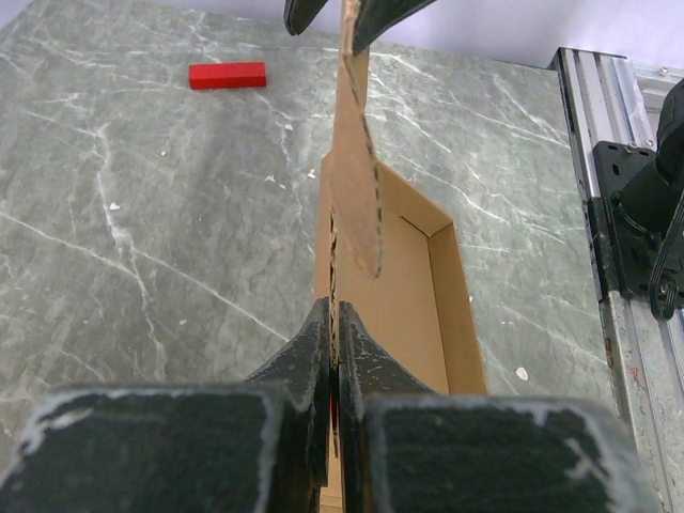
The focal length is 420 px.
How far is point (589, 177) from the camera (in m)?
0.45
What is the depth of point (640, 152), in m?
0.46
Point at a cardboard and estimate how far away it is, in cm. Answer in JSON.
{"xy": [392, 257], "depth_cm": 32.6}
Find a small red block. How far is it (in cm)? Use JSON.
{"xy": [215, 75], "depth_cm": 47.6}
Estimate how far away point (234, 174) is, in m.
0.42
